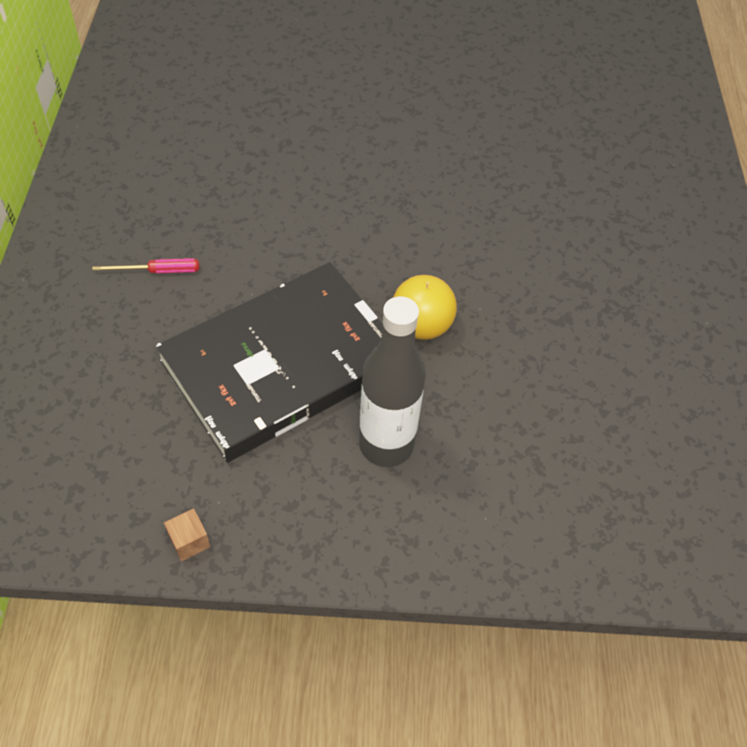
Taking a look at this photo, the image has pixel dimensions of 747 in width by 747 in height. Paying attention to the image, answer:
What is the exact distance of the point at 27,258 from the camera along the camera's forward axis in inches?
42.19

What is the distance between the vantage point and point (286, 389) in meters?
0.948

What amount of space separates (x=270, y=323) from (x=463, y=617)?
0.385 meters

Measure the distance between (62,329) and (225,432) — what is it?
0.255 m

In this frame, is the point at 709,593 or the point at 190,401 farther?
the point at 190,401

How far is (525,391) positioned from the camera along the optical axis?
994 mm

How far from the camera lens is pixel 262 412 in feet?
3.051

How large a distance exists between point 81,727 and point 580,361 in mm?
974

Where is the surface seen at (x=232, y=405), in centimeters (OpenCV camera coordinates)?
(-15.0, 3.5, 93.3)

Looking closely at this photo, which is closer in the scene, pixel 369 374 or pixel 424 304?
pixel 369 374

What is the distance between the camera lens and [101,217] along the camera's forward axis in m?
1.114

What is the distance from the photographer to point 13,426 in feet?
3.088

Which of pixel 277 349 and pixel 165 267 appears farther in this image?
pixel 165 267

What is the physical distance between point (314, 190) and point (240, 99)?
208mm

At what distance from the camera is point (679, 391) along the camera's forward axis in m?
1.003

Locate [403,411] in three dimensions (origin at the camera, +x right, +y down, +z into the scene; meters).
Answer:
(0.028, 0.037, 0.842)

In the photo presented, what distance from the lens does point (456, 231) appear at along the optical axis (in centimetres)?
112.7

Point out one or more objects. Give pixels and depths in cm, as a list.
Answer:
- block (187, 535): 84.7 cm
- bottle (392, 388): 81.2 cm
